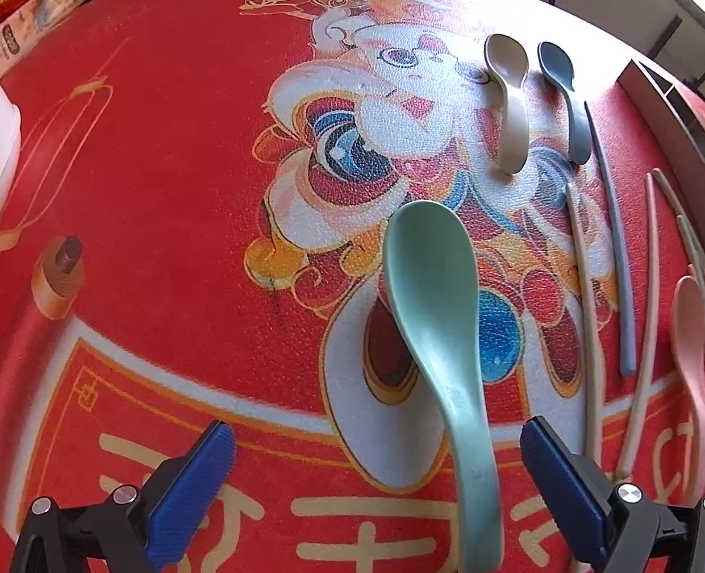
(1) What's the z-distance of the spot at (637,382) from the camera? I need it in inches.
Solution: About 5.1 in.
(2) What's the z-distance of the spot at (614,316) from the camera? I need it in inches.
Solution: About 5.7 in.
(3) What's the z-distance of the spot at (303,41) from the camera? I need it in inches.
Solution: About 8.1 in.
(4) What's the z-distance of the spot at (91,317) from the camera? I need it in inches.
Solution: About 4.9 in.
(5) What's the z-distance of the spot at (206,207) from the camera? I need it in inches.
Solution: About 5.8 in.
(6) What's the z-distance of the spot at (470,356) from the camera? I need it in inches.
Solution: About 4.6 in.
